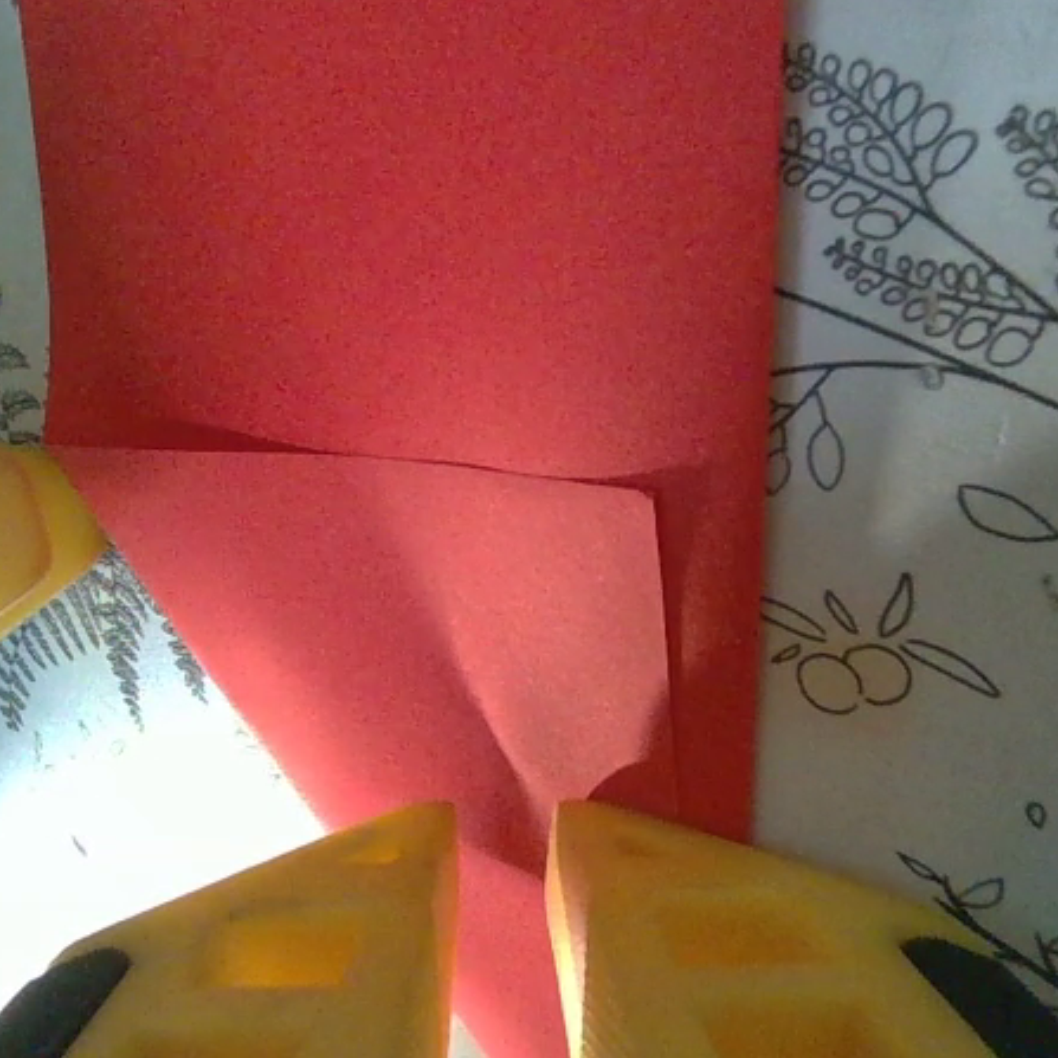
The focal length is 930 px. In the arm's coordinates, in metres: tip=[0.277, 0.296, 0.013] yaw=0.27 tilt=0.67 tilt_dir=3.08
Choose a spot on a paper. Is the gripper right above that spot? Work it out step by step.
Paper: at (424, 630)
Where the gripper would land: (525, 835)
Gap right in the image ≈ -0.012 m
Gap up in the image ≈ 0.020 m
Image right, in the arm's axes = (cos(yaw), sin(yaw)) = (cos(0.27), sin(0.27)) = (0.964, 0.267)
Image up, in the arm's axes = (-sin(yaw), cos(yaw)) = (-0.267, 0.964)
Move = gap right · image right + gap up · image up = -0.012 · (0.964, 0.267) + 0.020 · (-0.267, 0.964) = (-0.017, 0.016) m
Target = tip + move = (0.277, 0.296) + (-0.017, 0.016) = (0.260, 0.312) m
Distance to move = √((-0.017)² + 0.016²) = 0.023 m
Lined up (within 0.02 m)? 0.023 ≥ 0.02, so no
